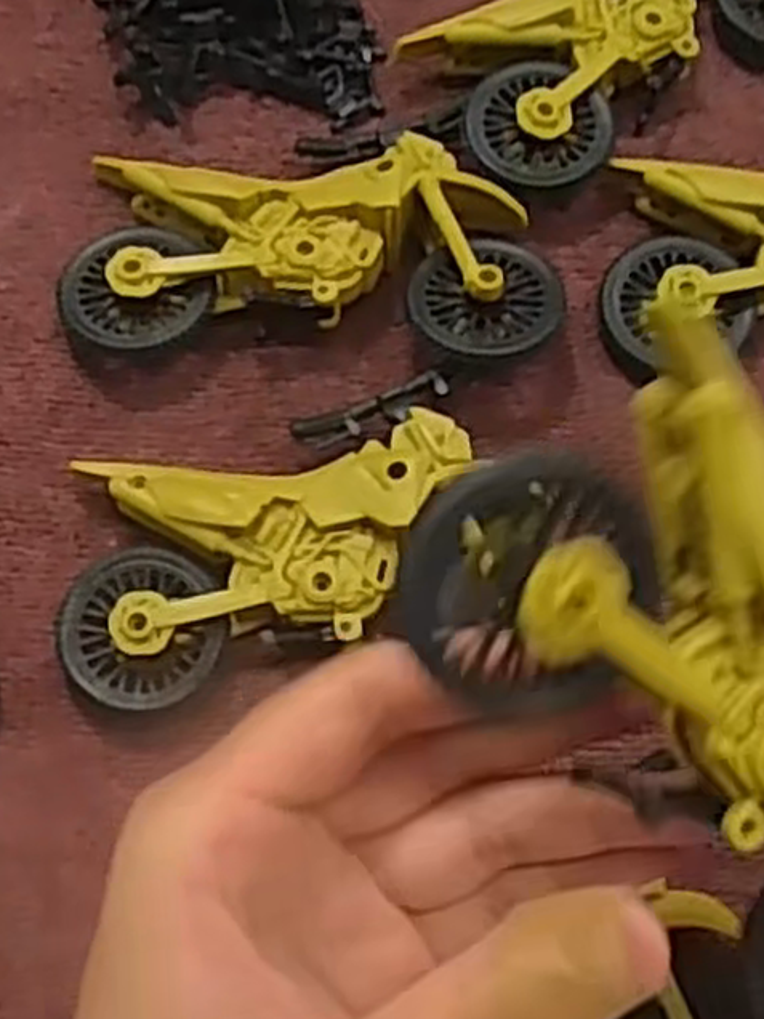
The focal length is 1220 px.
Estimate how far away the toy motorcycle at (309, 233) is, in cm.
29.8
